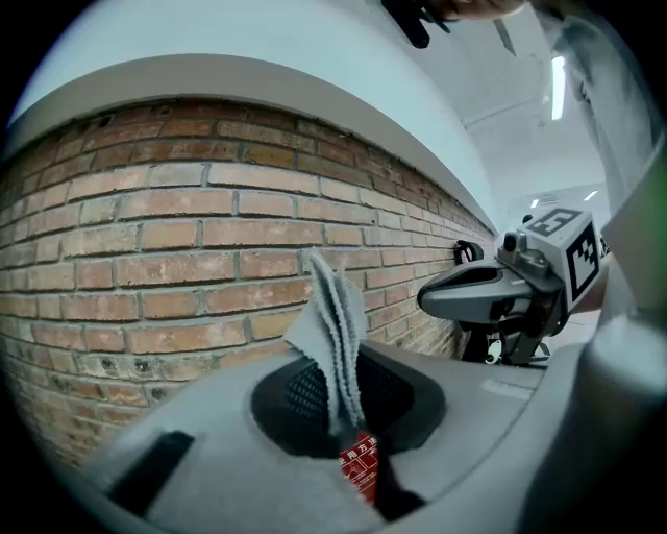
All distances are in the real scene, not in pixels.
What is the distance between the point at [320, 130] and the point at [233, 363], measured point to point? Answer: 58.1 cm.
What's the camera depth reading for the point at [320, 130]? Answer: 35.1 cm.
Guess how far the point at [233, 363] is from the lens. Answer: 23.5 cm.
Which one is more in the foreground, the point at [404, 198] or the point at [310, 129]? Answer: The point at [310, 129].
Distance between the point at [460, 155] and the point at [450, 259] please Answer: 58.6 cm.
